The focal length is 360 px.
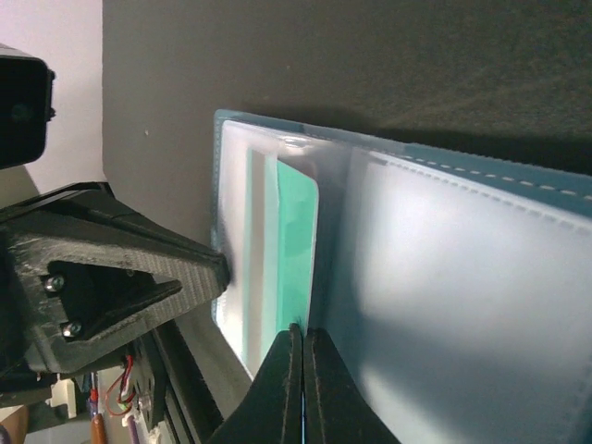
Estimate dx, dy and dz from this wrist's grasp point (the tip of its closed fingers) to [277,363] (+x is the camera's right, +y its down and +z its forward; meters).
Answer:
(-0.006, -0.005, -0.022)

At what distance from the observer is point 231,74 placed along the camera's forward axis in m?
0.158

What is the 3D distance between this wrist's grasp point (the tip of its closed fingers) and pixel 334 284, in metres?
0.020

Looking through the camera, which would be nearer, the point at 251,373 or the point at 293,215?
the point at 293,215

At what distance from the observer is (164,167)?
0.830ft

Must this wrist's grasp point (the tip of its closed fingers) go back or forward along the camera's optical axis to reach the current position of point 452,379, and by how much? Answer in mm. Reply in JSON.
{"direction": "back", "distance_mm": 20}

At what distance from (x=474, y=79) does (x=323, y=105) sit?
0.155ft

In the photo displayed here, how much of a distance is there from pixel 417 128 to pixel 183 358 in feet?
0.751

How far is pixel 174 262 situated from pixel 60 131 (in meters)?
0.505

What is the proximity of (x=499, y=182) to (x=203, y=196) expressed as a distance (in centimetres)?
15.5

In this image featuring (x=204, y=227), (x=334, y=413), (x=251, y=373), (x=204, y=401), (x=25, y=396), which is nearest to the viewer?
(x=334, y=413)

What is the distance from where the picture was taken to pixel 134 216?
156 millimetres

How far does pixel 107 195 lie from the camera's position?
0.166m

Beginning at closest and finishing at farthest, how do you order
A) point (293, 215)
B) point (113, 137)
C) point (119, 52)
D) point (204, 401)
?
1. point (293, 215)
2. point (204, 401)
3. point (119, 52)
4. point (113, 137)

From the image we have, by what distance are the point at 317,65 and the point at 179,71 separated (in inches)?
5.32

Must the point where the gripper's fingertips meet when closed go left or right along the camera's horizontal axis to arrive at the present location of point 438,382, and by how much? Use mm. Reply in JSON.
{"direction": "right", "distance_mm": 29}

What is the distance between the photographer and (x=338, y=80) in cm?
10.3

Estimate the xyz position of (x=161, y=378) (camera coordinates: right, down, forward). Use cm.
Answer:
(-9.9, 11.7, 27.1)

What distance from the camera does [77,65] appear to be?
19.81 inches

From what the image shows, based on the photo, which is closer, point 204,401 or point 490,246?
point 490,246

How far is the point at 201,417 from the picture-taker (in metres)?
0.226

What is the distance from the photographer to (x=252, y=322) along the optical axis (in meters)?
0.137

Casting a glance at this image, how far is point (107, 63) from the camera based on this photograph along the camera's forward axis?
0.426 metres

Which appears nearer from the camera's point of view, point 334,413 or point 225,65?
point 334,413

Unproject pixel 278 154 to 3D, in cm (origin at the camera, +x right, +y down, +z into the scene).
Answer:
(-0.4, -2.1, 10.9)

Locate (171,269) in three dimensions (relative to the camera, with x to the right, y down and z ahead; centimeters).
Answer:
(-4.8, 1.8, 14.4)

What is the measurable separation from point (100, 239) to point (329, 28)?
112 mm
